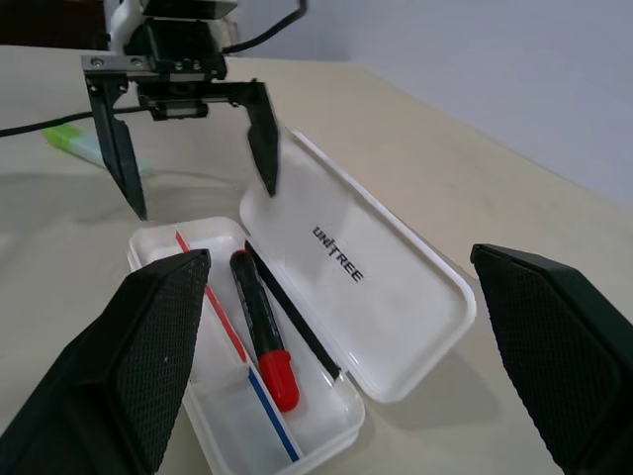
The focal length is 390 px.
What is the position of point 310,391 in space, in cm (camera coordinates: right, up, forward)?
(-0.1, -9.4, 23.8)

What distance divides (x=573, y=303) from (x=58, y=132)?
0.455 meters

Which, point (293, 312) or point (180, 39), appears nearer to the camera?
point (180, 39)

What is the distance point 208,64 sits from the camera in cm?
22.0

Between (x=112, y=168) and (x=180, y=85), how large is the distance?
64mm

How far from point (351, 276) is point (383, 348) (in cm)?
5.0

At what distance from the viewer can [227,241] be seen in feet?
1.088

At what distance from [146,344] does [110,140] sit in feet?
0.601

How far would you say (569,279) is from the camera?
0.071m

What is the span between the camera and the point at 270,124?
10.19 inches

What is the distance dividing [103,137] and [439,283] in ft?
0.662

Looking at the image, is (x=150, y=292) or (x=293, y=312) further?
(x=293, y=312)

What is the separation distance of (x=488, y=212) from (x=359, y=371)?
0.346 meters

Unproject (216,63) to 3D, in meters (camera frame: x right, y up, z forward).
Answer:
(-0.054, 0.099, 0.222)

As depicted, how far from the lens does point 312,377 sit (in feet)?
0.806

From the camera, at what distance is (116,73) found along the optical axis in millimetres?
205

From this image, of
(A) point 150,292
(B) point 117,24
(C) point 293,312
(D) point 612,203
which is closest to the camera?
(A) point 150,292

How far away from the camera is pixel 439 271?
0.214 meters

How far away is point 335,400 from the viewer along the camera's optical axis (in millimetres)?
236

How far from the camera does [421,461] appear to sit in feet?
0.723

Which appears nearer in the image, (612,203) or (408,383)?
(408,383)

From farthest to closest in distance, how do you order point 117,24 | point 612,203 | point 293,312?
1. point 612,203
2. point 293,312
3. point 117,24

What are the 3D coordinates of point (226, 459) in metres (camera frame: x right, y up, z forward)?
(-0.043, -0.114, 0.198)
